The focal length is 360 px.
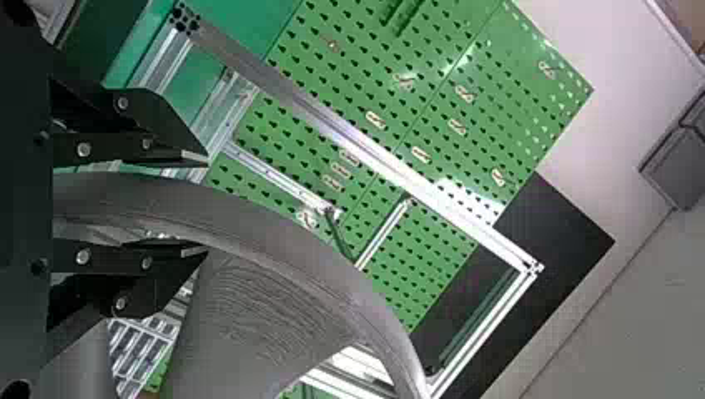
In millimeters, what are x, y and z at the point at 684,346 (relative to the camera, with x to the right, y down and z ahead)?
(1342, 584, 1438)

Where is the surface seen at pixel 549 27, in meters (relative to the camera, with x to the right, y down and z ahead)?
(0.747, -0.658, 1.341)

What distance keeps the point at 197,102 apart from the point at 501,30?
1.037 m

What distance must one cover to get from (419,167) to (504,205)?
1.271 ft

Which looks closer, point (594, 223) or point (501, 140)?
point (501, 140)

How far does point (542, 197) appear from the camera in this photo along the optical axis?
146.5 cm

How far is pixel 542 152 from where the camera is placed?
133.6 centimetres

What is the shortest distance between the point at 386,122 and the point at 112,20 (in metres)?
0.997

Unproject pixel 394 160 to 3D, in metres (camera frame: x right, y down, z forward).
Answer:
(0.042, -0.040, 0.343)

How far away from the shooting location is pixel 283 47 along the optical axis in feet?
3.478

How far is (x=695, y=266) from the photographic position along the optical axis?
1.542 metres

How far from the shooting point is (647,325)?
1.557 metres

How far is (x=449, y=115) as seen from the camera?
1222mm

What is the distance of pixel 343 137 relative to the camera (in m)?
0.327

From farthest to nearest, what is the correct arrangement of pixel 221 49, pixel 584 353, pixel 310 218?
pixel 584 353
pixel 310 218
pixel 221 49

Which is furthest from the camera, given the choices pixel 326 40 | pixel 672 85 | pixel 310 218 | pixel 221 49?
pixel 672 85

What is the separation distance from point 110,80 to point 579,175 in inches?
67.43

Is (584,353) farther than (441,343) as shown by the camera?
Yes

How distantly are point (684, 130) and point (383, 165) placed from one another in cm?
187.5

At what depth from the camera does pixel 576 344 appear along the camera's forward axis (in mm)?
1711

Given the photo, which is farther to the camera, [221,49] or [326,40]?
[326,40]

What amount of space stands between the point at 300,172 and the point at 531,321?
126.8 centimetres

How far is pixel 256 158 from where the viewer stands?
1.098 metres
